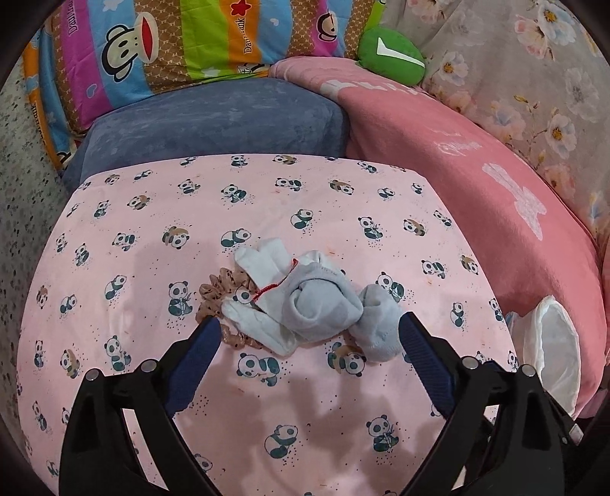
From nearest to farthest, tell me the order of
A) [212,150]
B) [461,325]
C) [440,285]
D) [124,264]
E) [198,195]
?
[124,264] → [461,325] → [440,285] → [198,195] → [212,150]

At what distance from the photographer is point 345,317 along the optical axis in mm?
155

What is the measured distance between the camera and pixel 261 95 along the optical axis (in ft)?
1.839

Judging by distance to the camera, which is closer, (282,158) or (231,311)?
(231,311)

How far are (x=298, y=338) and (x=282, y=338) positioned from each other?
1.3 centimetres

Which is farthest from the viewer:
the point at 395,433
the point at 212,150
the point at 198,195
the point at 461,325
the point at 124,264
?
the point at 212,150

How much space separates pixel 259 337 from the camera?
16.6cm

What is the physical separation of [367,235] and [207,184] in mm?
217

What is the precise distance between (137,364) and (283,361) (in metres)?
0.132

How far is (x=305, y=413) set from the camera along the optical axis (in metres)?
0.153

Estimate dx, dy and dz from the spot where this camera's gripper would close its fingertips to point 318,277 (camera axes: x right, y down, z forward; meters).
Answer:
(0.006, -0.016, 0.028)

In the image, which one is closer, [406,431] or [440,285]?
[406,431]

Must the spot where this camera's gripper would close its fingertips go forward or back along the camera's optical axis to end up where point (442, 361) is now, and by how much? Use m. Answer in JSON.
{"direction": "back", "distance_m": 0.059}

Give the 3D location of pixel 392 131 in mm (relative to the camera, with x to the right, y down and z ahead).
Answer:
(194, -281, 480)

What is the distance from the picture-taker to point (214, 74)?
579 millimetres

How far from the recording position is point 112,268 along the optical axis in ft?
0.626

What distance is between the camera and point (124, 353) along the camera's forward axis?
0.146m

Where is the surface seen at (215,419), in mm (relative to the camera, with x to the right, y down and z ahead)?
(-74, 131, 136)

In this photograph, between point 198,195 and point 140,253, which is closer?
point 140,253

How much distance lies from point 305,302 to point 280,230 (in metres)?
0.126

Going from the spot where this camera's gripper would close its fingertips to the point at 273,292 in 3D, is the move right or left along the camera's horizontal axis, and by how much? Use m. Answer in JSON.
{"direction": "left", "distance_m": 0.030}

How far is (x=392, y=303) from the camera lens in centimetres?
16.9

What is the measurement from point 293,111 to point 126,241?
487mm

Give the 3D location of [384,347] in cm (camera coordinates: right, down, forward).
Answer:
(5.5, 7.2, 16.0)

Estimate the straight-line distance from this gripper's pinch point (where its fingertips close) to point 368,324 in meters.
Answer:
0.056

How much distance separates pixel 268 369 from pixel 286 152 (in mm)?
518

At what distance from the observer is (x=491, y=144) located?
1.922 feet
